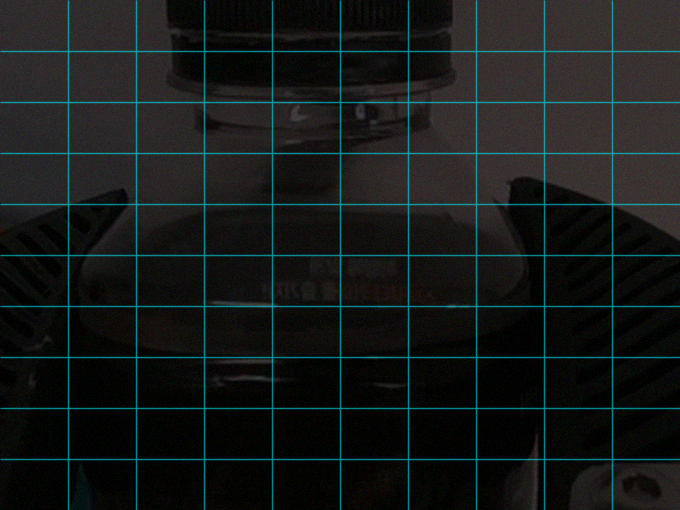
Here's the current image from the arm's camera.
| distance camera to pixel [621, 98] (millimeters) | 413 |
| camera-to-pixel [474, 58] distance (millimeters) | 411 |
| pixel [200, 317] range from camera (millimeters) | 90 |
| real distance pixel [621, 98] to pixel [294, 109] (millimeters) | 353 |
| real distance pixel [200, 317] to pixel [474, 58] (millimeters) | 348 |
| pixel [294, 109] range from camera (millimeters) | 99 |
